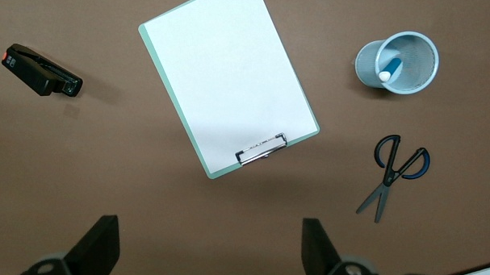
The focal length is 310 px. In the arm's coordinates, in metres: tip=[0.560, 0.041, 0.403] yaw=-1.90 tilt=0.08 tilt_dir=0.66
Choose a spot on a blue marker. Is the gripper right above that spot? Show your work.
Blue marker: at (385, 74)
Going straight down, the gripper lands at: (240, 128)
Error right in the image ~ 0.205 m
Error up in the image ~ 0.089 m
Image right, in the arm's axes = (cos(yaw), sin(yaw)) = (cos(-1.90), sin(-1.90)) = (-0.323, -0.946)
Image up, in the arm's axes = (-sin(yaw), cos(yaw)) = (0.946, -0.323)
Move = error right * image right + error up * image up = 0.205 * (-0.323, -0.946) + 0.089 * (0.946, -0.323) = (0.018, -0.223) m
Target = tip + move = (0.560, 0.041) + (0.018, -0.223) = (0.578, -0.182) m
Distance to move = sqrt(0.018**2 + (-0.223)**2) = 0.224 m
Lined up (within 0.02 m)? 0.224 >= 0.02, so no
